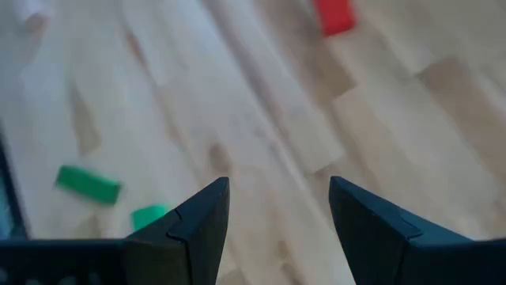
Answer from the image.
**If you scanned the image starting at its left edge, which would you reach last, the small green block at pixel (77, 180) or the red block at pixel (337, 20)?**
the red block

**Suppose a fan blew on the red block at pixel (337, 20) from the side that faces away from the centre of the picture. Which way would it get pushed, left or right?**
left

